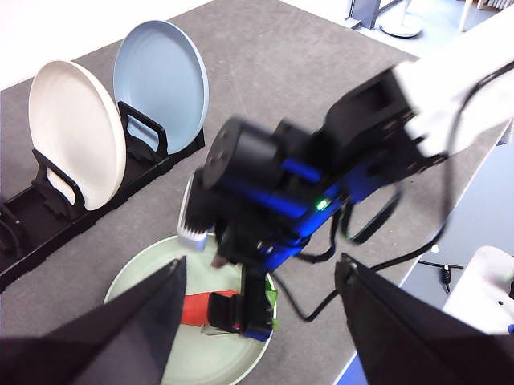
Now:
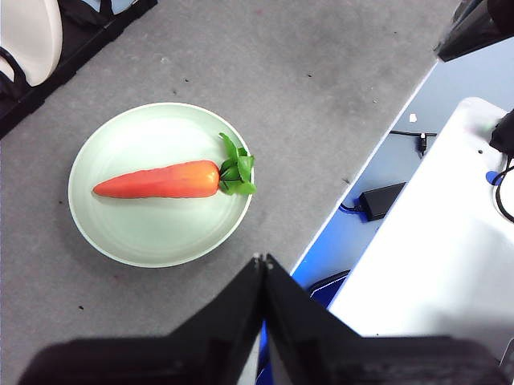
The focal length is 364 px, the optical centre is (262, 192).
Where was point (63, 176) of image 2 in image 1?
[99, 295]
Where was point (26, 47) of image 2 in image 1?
[90, 178]
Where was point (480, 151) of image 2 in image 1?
[500, 302]
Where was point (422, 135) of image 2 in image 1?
[445, 267]
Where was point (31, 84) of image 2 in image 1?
[88, 208]
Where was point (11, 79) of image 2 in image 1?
[72, 203]
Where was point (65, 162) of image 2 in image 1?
[103, 281]
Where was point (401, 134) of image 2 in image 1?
[426, 264]
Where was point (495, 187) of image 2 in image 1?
out of view
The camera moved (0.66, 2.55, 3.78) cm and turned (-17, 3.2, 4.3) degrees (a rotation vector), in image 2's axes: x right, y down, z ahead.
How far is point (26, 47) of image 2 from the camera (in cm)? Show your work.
Same point in image 1: (90, 178)
Lens distortion: small
Corrected for the turn = (90, 178) rotated by (17, -3.2, -4.3) degrees = (49, 78)
Shift in y = 78 − 47 = 31 px
Pixels from centre = 78 − 192 = -114 px
Depth = (focal length × move down − pixels from centre × move ahead) / shift = (364 × 2.55 − (-114) × 3.78) / 31 = (928.2 − (-430.92)) / 31 = 1359.12 / 31 = 43.8 cm
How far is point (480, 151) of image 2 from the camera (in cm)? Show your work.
Same point in image 1: (500, 302)
Lens distortion: small
Corrected for the turn = (500, 302) rotated by (17, -3.2, -4.3) degrees = (467, 173)
Shift in y = 173 − 151 = 22 px
Pixels from centre = 173 − 192 = -19 px
Depth = (focal length × move down − pixels from centre × move ahead) / shift = (364 × 2.55 − (-19) × 3.78) / 22 = (928.2 − (-71.82)) / 22 = 1000.02 / 22 = 45.5 cm
